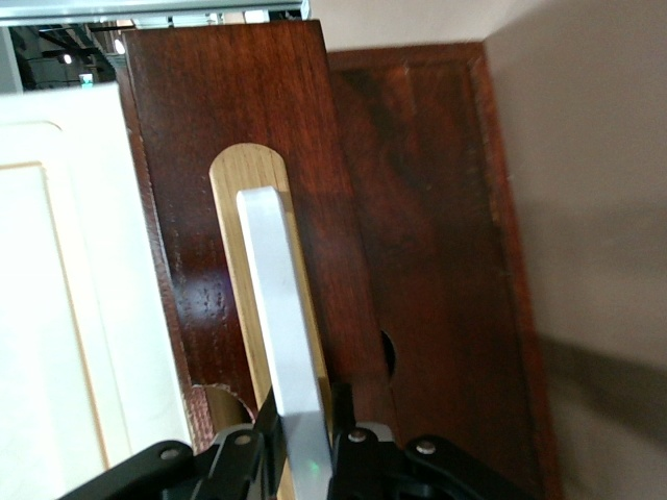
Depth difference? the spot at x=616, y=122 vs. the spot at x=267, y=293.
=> 1 inch
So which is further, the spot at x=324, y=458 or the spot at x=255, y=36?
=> The spot at x=255, y=36
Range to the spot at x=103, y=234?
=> 8 inches
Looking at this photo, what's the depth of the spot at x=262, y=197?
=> 5 inches
